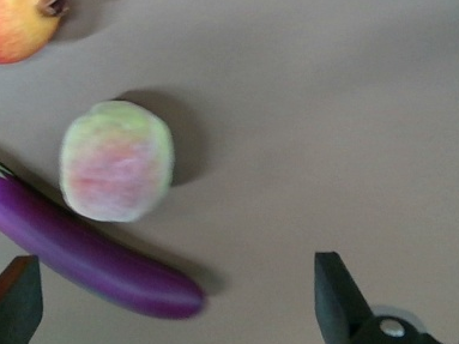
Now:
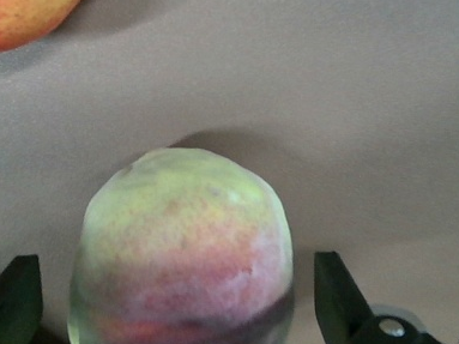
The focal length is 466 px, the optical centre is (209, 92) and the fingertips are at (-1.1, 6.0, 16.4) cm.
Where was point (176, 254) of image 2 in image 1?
[97, 151]
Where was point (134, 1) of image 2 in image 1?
[87, 23]
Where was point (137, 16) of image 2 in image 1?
[89, 30]
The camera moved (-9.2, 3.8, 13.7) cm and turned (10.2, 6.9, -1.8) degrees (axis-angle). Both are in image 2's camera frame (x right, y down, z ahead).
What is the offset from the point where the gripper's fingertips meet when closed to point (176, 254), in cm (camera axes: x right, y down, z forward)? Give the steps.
Same point in image 1: (97, 151)
Lens distortion: small
With the camera's turn undone = (97, 151) rotated by (-10.2, -6.9, 1.8) degrees = (26, 237)
Parallax in x = 26 - 176 = -150 px
Pixels from centre = 26 - 209 = -183 px
Depth = (focal length * move right - pixels from centre * move ahead) / parallax = (466 * (-9.2) - (-183) * 13.7) / (-150) = (-4287.2 - (-2507.1)) / (-150) = -1780.1 / (-150) = 11.9 cm
Right of the camera = (x - centre x) * depth / focal length = (176 - 209) * 11.9 / 466 = -0.8 cm
Down from the camera = (y - centre y) * depth / focal length = (254 - 92) * 11.9 / 466 = 4.1 cm
Offset = (right, down, depth) - fingertips = (-0.8, 4.1, 11.9) - (-1.1, 6.0, 16.4) = (0.3, -1.9, -4.5) cm
Between the fingers? no
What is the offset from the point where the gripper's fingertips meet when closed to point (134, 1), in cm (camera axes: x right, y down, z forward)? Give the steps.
Same point in image 1: (87, 23)
Lens distortion: small
With the camera's turn undone = (87, 23) rotated by (-10.2, -6.9, 1.8) degrees = (27, 101)
Parallax in x = 27 - 134 = -107 px
Pixels from centre = 27 - 209 = -182 px
Depth = (focal length * move right - pixels from centre * move ahead) / parallax = (466 * (-9.2) - (-182) * 13.7) / (-107) = (-4287.2 - (-2493.4)) / (-107) = -1793.8 / (-107) = 16.8 cm
Right of the camera = (x - centre x) * depth / focal length = (134 - 209) * 16.8 / 466 = -2.7 cm
Down from the camera = (y - centre y) * depth / focal length = (1 - 92) * 16.8 / 466 = -3.3 cm
Offset = (right, down, depth) - fingertips = (-2.7, -3.3, 16.8) - (-1.1, 6.0, 16.4) = (-1.6, -9.3, 0.4) cm
Between the fingers? no
